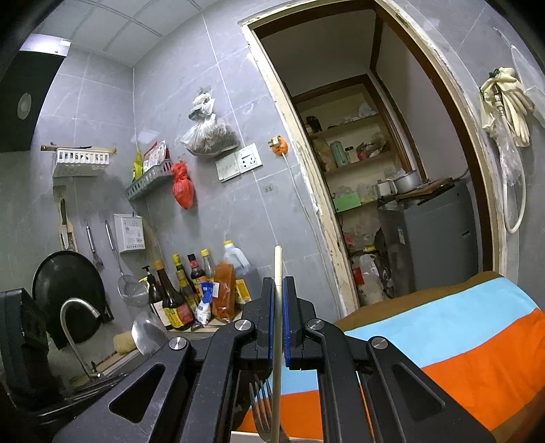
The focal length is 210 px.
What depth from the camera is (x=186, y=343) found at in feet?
0.203

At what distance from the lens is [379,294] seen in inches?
57.20

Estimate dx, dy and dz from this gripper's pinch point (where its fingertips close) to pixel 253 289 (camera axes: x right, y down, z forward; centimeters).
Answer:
(-7.0, 16.3, 55.6)

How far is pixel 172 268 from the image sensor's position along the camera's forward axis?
2.897 feet

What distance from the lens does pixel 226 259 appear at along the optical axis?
2.340ft

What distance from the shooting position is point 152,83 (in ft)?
2.654

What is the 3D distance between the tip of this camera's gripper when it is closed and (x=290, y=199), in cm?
58.0

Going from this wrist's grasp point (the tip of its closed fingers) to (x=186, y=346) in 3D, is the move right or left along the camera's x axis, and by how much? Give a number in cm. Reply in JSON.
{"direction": "left", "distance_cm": 3.2}

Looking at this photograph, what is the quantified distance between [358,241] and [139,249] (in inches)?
65.84

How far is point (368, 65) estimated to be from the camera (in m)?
1.369

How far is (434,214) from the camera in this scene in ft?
2.753

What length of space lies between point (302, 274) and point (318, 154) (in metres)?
1.447

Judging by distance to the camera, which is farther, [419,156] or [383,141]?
[383,141]

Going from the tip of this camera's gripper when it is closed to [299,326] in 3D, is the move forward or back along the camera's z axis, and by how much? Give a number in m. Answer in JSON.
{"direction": "back", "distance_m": 0.054}

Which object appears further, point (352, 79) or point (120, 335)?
point (352, 79)

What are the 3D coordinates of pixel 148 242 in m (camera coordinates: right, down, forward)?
(-0.584, 0.061, 0.849)

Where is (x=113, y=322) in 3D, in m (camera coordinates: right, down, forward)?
(-0.600, 0.344, 0.550)

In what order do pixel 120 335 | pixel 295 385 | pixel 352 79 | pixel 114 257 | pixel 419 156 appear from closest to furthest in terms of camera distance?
pixel 295 385
pixel 120 335
pixel 114 257
pixel 419 156
pixel 352 79

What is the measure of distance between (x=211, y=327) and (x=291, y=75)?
2.085 metres

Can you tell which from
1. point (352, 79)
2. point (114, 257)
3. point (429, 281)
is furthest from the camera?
point (352, 79)

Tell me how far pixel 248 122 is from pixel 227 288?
22.95 inches

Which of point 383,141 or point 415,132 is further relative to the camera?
point 383,141

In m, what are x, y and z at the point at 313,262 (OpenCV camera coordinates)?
(0.132, 0.110, 0.699)

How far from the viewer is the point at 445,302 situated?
0.291 meters

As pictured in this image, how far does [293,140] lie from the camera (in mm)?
662

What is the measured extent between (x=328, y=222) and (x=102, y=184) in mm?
940

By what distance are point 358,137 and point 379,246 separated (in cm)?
107.4
